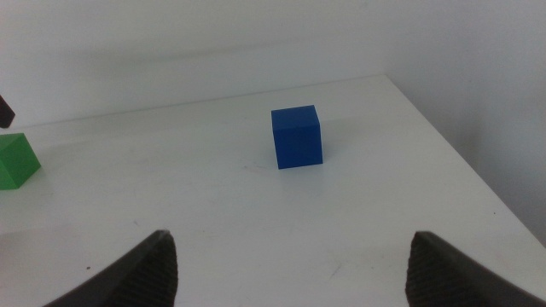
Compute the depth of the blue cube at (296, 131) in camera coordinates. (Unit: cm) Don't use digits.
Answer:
Forty-one centimetres
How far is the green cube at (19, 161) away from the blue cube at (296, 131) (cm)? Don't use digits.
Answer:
Thirty-four centimetres
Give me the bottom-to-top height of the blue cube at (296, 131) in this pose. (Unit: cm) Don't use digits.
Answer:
Five centimetres
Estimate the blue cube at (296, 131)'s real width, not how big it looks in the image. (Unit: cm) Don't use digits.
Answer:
Five centimetres
